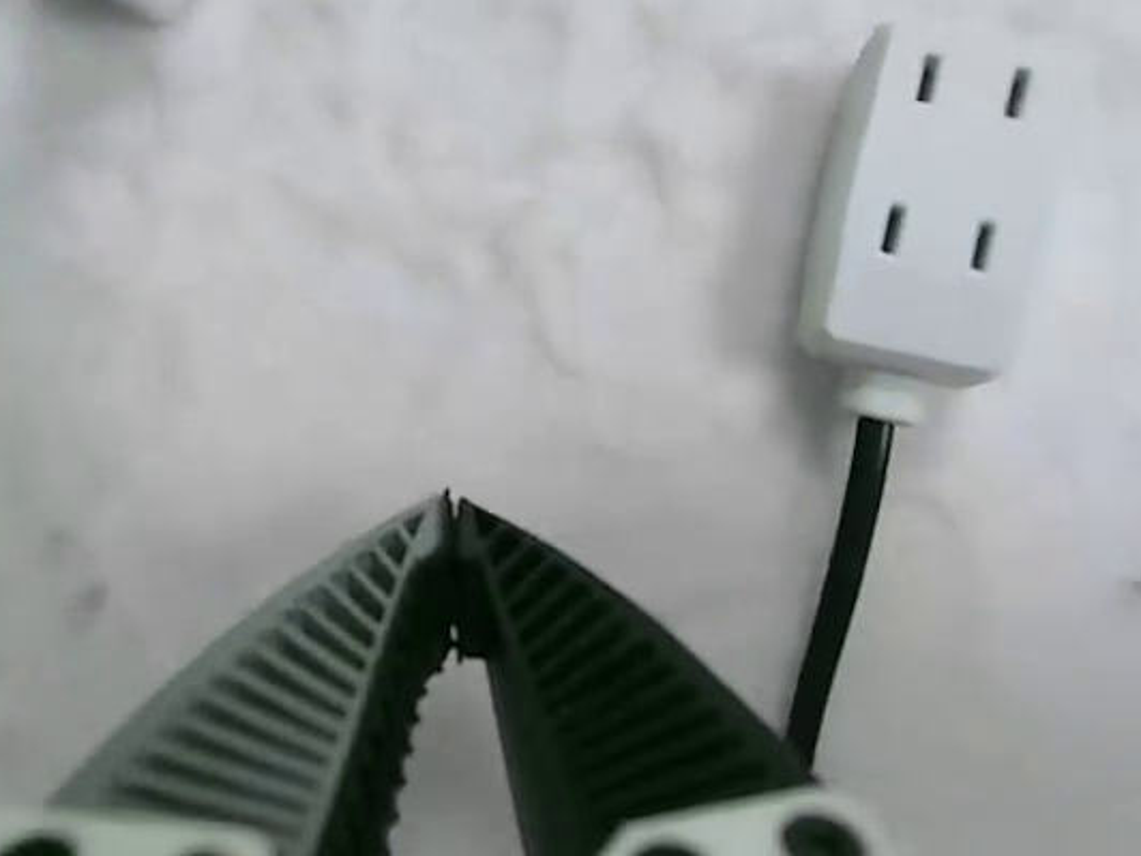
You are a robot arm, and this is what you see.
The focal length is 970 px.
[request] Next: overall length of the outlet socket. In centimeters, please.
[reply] ~4.0 centimetres
